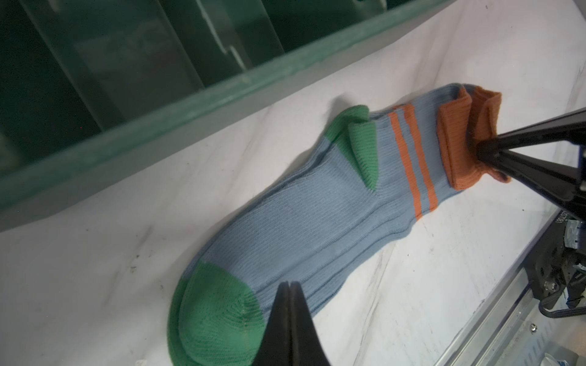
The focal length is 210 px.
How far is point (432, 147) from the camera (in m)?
0.180
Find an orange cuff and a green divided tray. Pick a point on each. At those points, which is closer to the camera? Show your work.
Orange cuff: pixel (467, 117), depth: about 17.0 cm
Green divided tray: pixel (127, 79), depth: about 11.1 cm
Comparison: 11.1 < 17.0
Answer: green divided tray
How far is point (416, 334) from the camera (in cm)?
18.8
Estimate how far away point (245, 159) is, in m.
0.134
